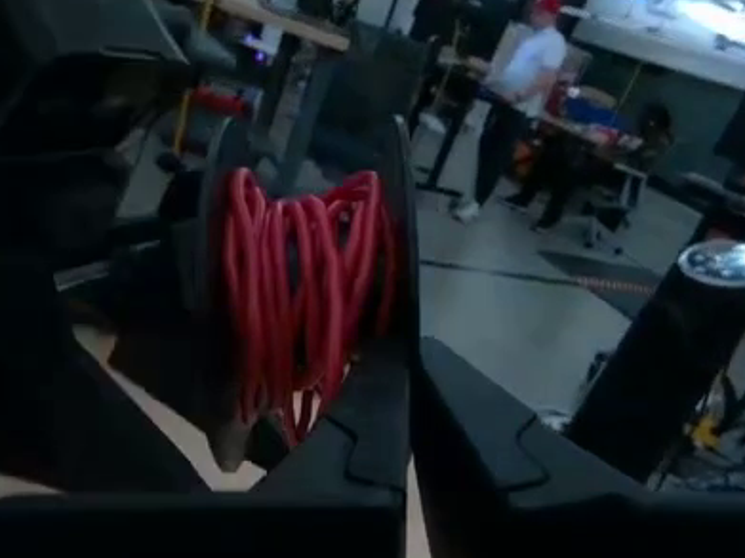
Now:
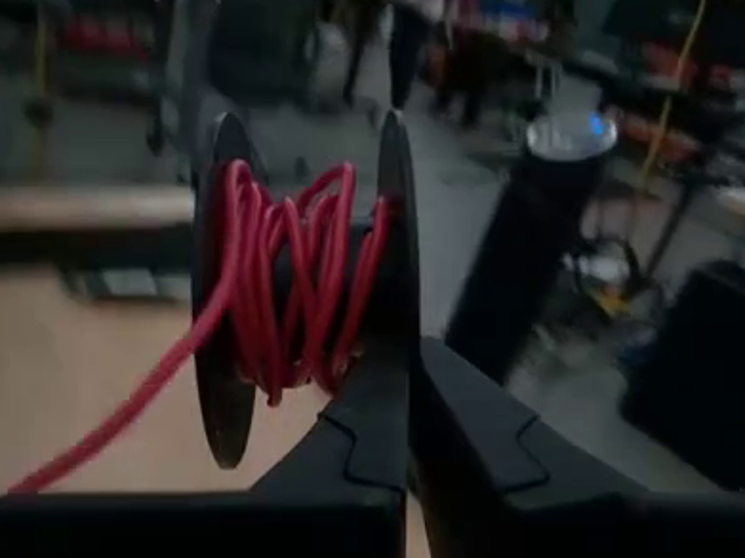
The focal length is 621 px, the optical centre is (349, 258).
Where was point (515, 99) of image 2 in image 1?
[598, 206]
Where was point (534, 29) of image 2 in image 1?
[625, 140]
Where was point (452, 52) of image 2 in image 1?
[538, 151]
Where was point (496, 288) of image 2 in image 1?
[622, 411]
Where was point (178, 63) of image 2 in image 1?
[281, 130]
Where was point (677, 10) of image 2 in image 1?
out of view
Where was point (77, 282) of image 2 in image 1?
hidden
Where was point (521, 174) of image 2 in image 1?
[667, 292]
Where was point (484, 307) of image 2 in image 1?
[606, 429]
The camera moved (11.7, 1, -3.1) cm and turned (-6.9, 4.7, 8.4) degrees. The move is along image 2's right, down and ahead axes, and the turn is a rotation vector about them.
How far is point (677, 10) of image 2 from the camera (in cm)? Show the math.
Match in image 1: out of view, so can't triangulate
Depth ≈ 223.1 cm
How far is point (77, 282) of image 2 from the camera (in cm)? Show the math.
Match in image 1: hidden, so can't triangulate
Depth ≈ 62.3 cm
